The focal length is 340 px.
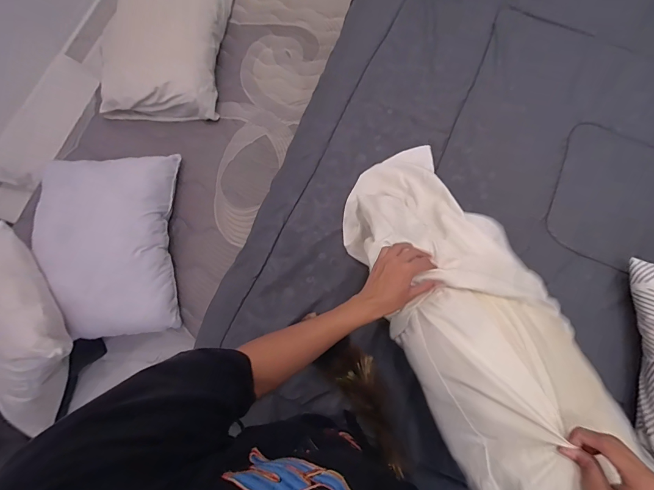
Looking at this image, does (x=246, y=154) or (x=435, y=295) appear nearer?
(x=435, y=295)

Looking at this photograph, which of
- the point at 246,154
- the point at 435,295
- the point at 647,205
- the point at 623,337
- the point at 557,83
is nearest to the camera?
the point at 435,295

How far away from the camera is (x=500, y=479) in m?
0.411

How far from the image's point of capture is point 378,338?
0.755m

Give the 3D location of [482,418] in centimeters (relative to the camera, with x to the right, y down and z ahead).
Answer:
(20.4, 22.7, 44.8)

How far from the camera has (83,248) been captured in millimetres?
950

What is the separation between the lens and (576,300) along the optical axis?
78.0 centimetres

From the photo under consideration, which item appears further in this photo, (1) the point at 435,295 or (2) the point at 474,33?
(2) the point at 474,33

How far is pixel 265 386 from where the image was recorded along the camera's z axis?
1.456 ft

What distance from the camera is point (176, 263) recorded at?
3.658ft

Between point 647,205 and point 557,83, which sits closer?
point 647,205

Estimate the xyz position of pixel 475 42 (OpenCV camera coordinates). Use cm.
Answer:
(41.3, -56.3, 95.3)

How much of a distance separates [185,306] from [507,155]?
1.020 m

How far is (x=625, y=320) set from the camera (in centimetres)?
76.0

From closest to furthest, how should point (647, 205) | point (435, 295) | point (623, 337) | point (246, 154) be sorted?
point (435, 295), point (623, 337), point (647, 205), point (246, 154)

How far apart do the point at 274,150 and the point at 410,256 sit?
0.854 m

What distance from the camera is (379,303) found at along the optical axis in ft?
1.670

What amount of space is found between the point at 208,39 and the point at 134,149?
0.461 meters

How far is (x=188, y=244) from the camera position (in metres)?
1.152

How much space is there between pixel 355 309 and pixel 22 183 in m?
1.430

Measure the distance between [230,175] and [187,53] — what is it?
1.422ft

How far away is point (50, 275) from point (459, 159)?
112.4 cm

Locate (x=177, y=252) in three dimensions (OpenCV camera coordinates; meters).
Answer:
(-0.497, 0.023, 1.135)
